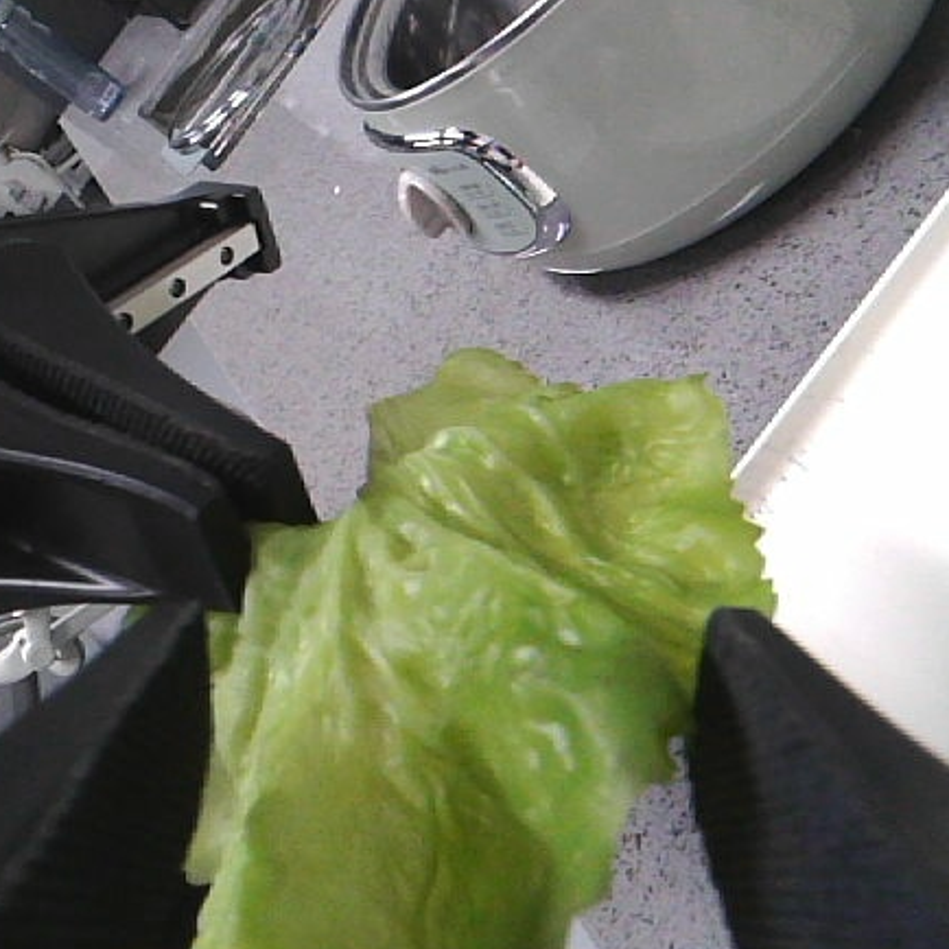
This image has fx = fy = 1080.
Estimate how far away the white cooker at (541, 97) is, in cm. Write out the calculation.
Physical span ≈ 19.1 cm
Edges: (348, 97), (869, 97)
Span in pixels = 869 − 348 = 521 px
Depth = focal length × physical span / span in pixels = 1080 × 19.1 / 521 = 39.6 cm
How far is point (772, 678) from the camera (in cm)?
9.9
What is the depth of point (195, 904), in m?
0.139
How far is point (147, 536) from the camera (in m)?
0.154
